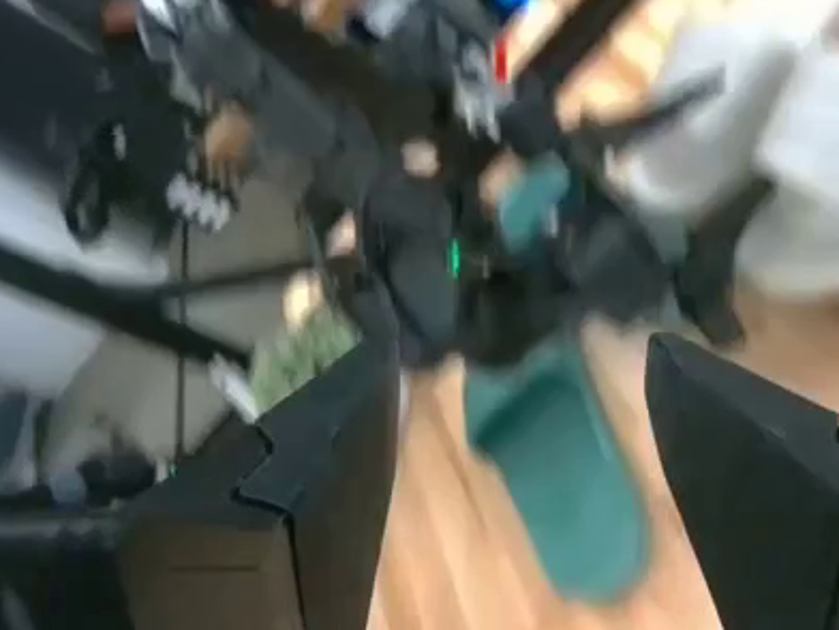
Which horizontal and vertical shift centers the end effector on the teal slide near <542, 431>? In centimetres, please. Use a full sentence.
The lateral and vertical move bringing the gripper in line with the teal slide near <542, 431> is 4.0 centimetres to the right and 25.5 centimetres down.
Depth estimate for the teal slide near <542, 431>, please. In centimetres, please. Use a full sentence.
Measured from the camera, the teal slide near <542, 431> is 50.9 centimetres away.
